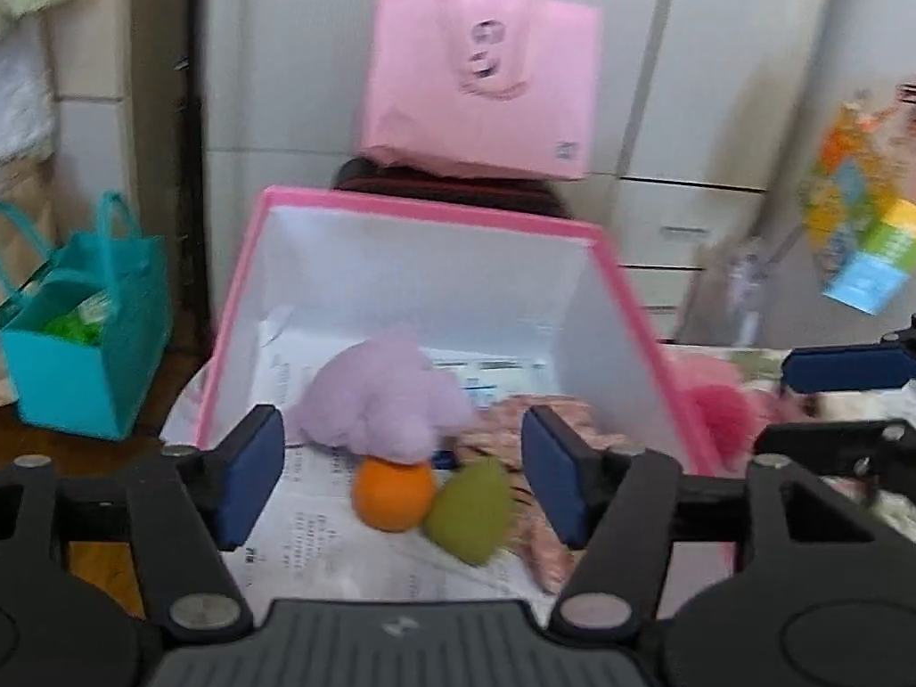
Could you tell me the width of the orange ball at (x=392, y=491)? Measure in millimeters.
I'd put it at 40 mm.
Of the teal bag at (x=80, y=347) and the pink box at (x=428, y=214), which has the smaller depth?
The pink box is in front.
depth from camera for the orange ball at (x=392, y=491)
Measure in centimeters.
That's 30.4 cm.
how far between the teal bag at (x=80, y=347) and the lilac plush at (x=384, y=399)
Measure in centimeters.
About 65.2 cm.
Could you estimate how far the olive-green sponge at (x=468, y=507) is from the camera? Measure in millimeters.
Roughly 302 mm.
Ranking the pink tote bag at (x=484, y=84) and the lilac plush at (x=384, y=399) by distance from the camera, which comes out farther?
The pink tote bag, I'd say.
